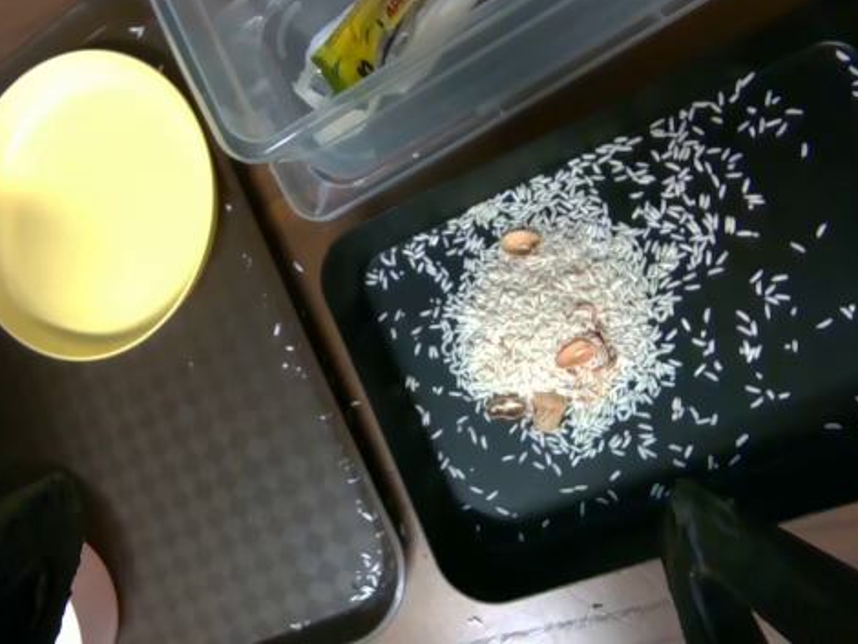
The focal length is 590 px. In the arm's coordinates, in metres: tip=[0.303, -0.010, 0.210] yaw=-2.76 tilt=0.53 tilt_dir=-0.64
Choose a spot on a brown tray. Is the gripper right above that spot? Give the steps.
Brown tray: at (241, 531)
Going straight down, the gripper lands at: (488, 389)
Gap right in the picture ≈ -0.141 m
Gap up in the picture ≈ -0.089 m
Picture right, in the arm's axes = (cos(yaw), sin(yaw)) = (cos(-2.76), sin(-2.76)) = (-0.928, -0.372)
Picture up, in the arm's axes = (-sin(yaw), cos(yaw)) = (0.372, -0.928)
Move = gap right × picture right + gap up × picture up = -0.141 × (-0.928, -0.372) + (-0.089) × (0.372, -0.928) = (0.098, 0.135) m
New position = tip + move = (0.303, -0.010) + (0.098, 0.135) = (0.401, 0.125) m
Distance to move = √(0.098² + 0.135²) = 0.167 m
Lined up (within 0.02 m)? 0.167 ≥ 0.02, so no
